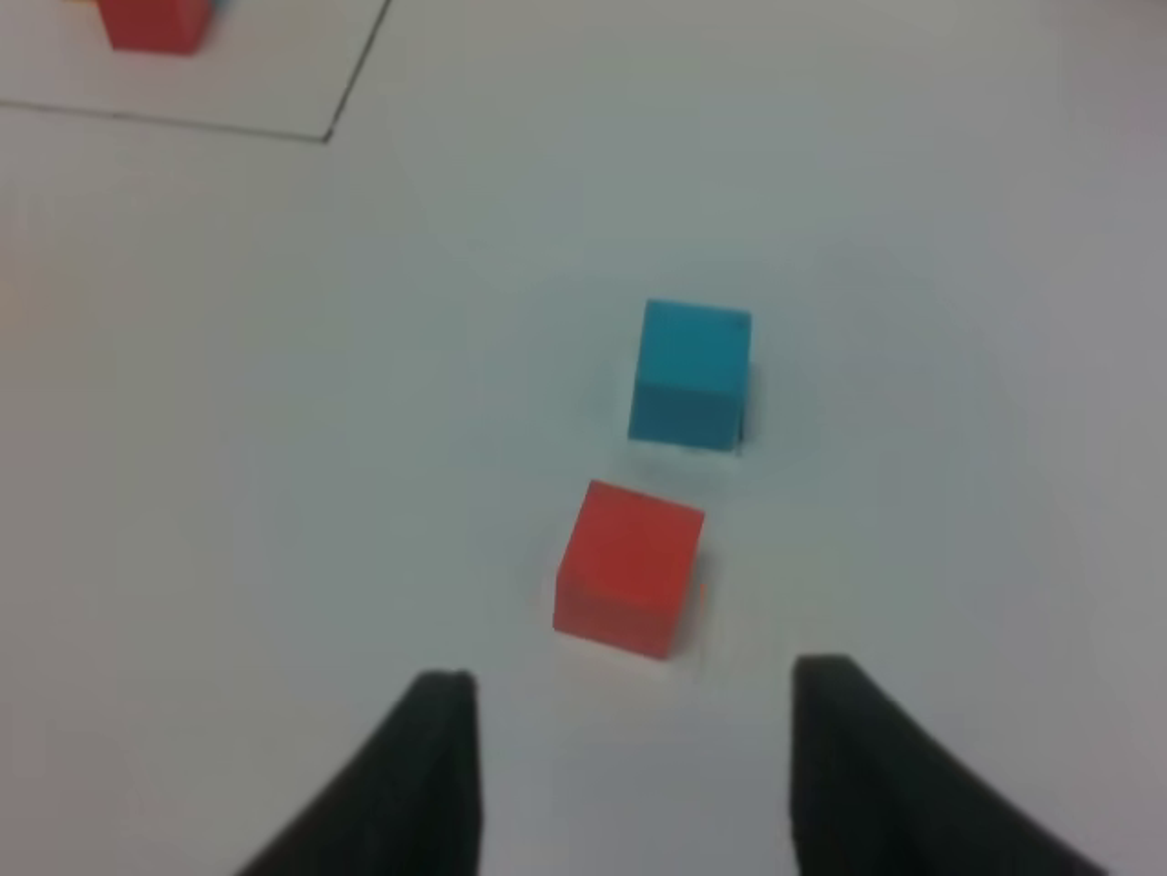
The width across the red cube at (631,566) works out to 41 mm.
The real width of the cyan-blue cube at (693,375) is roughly 40 mm.
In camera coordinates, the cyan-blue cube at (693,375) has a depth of 402 mm.
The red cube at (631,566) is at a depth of 358 mm.
